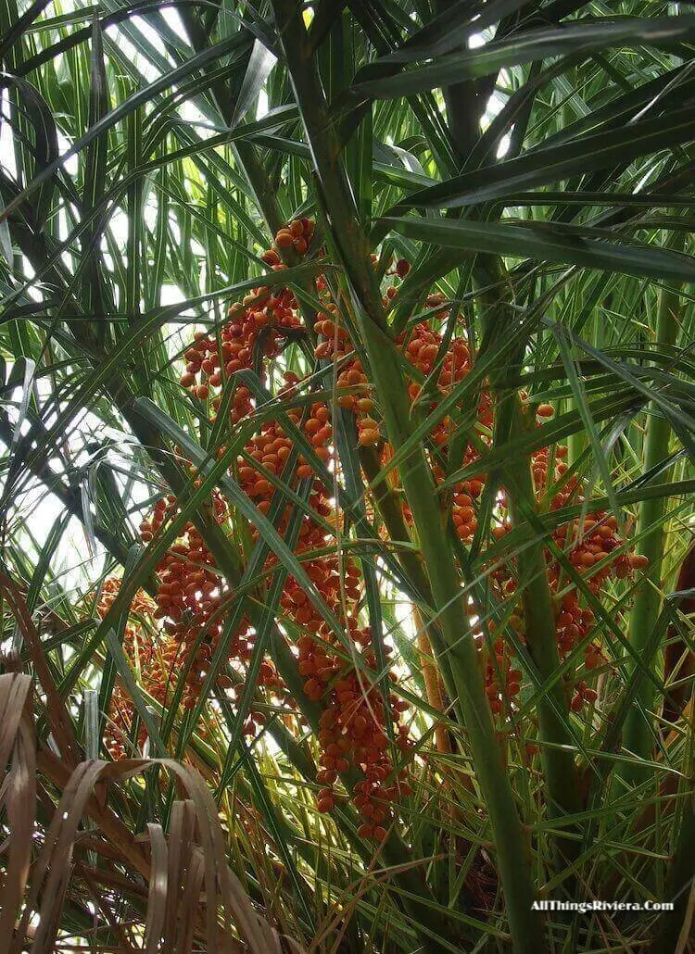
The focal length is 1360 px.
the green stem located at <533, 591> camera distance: 149.1 cm
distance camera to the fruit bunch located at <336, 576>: 153.0 cm
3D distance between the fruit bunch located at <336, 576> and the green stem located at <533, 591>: 22.0 cm
